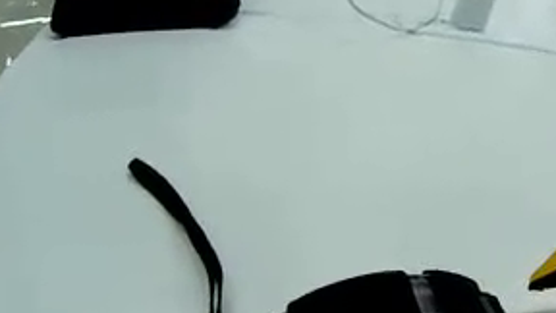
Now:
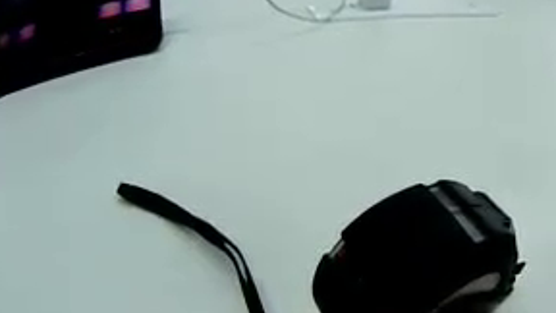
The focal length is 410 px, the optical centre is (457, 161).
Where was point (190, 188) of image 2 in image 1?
[202, 181]
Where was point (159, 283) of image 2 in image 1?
[137, 271]
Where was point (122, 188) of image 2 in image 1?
[134, 163]
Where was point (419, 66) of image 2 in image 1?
[497, 102]
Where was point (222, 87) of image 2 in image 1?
[276, 80]
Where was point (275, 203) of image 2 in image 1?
[282, 222]
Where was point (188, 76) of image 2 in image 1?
[245, 60]
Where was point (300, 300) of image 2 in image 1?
out of view
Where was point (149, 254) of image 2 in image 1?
[138, 238]
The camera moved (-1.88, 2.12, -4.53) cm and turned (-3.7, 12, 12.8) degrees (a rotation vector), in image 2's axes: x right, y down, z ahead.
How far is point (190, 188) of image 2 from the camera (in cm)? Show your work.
Same point in image 1: (202, 181)
Lens distortion: too large to triangulate
Depth by eye ≈ 23.1 cm
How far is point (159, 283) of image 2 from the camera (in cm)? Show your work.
Same point in image 1: (137, 271)
Lens distortion: too large to triangulate
Depth by eye ≈ 17.4 cm
